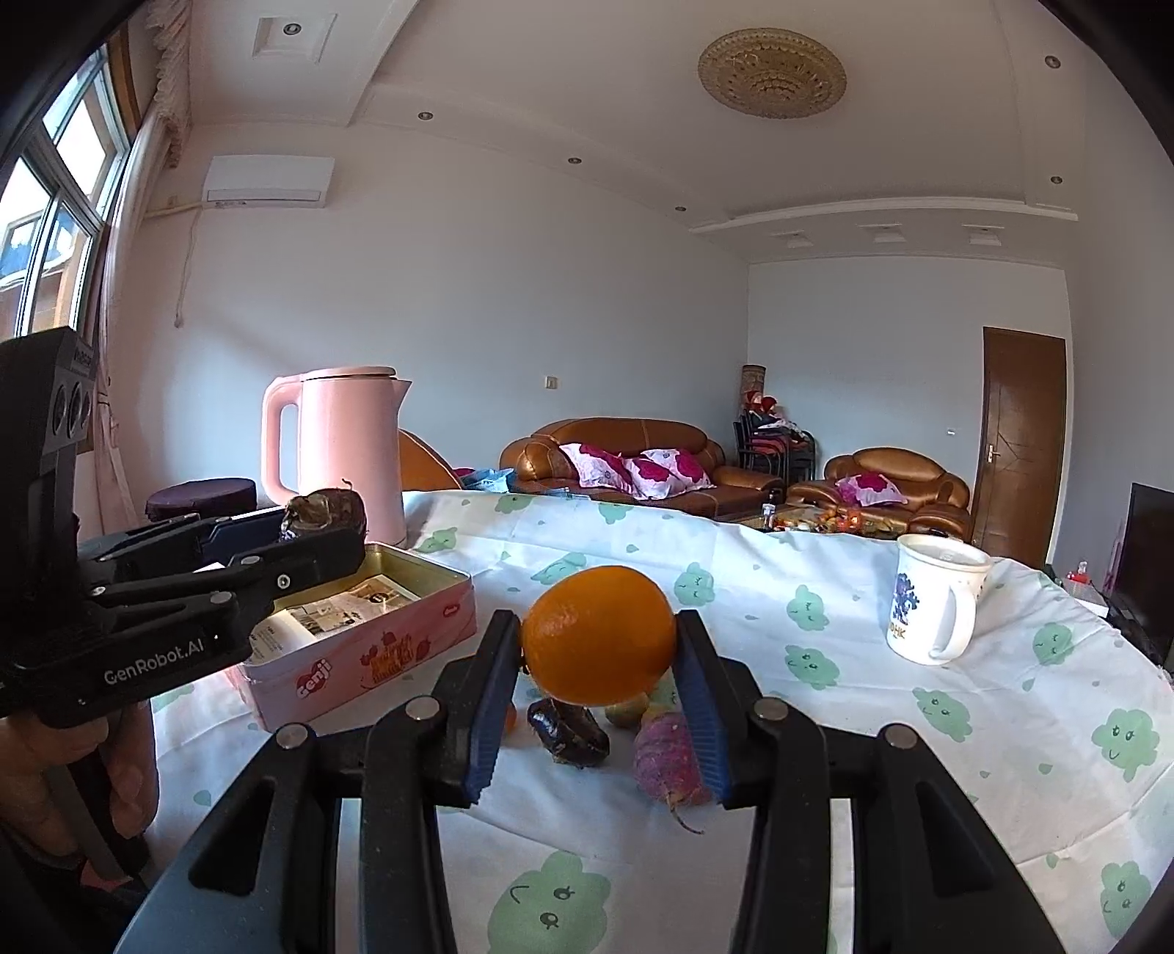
Tap the purple radish on its side farthest from the pink kettle. Does it scoot right or left as the camera sees it?
Left

Taking error as where the robot ended minus where it should be, in image x increasing rightward: if it should be at the mug but ended at the purple radish, is the error negative or positive?
Negative

If you nudge a selection box from the pink kettle to the mug on this image using arrow keys, do you press right or left?
Right

If a text caption were centered exactly between the wall air conditioner and the dimpled round orange at pixel (601, 634), on which side of the caption would the wall air conditioner be: right or left?
Left

Does reaching the pink kettle with the camera take a longer move than reaching the purple radish?
Yes

If the camera focused exactly on the wall air conditioner, would the mug be blurred because it lies in front of the focus or behind the focus?
In front of the focus

